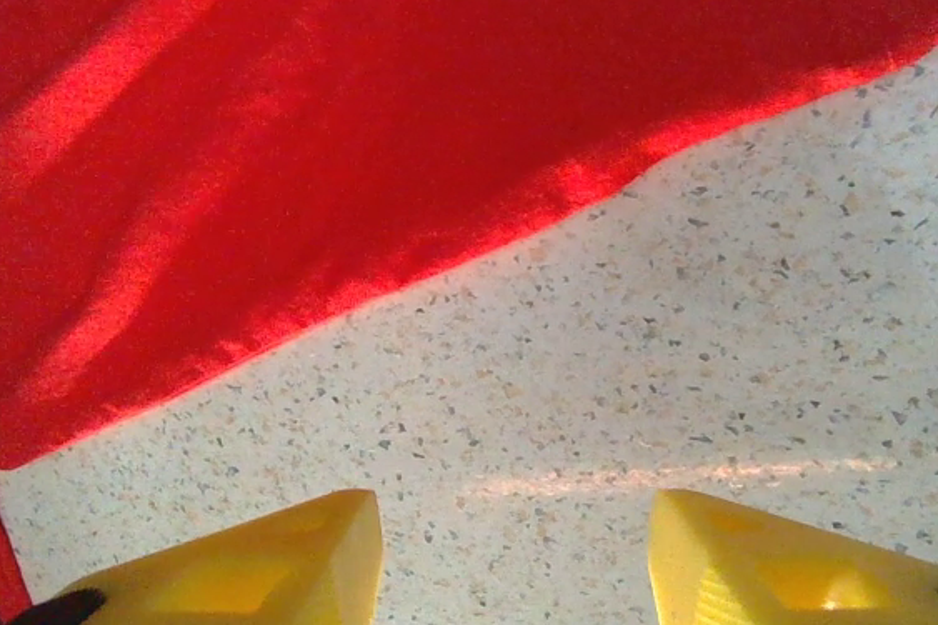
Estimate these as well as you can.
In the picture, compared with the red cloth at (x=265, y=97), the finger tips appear lower.
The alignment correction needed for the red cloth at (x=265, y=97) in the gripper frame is 6.9 cm left and 3.7 cm up.
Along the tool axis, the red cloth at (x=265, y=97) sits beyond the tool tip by 11.7 cm.
